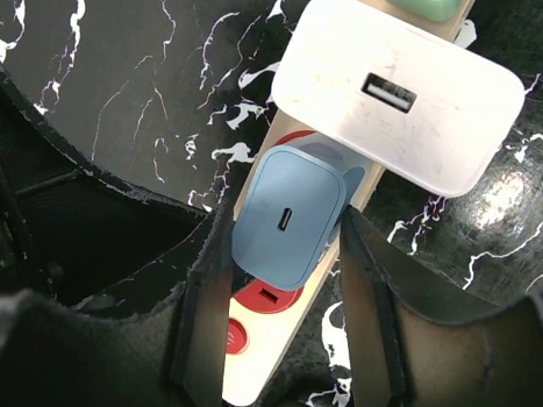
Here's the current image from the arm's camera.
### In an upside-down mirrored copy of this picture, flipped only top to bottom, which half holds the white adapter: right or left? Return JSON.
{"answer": "right"}

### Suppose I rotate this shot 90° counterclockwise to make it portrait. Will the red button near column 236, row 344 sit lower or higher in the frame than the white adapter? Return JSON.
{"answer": "lower"}

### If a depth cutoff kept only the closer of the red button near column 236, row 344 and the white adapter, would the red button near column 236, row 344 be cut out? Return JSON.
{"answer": "yes"}

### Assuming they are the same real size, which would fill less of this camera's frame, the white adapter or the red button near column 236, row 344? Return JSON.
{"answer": "the red button"}

